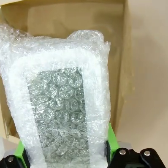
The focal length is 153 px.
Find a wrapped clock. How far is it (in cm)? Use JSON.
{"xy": [60, 112], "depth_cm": 10.7}
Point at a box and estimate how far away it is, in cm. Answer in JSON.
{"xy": [55, 11], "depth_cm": 24.9}
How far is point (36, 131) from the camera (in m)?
0.111
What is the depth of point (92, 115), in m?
0.108
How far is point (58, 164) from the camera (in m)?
0.120
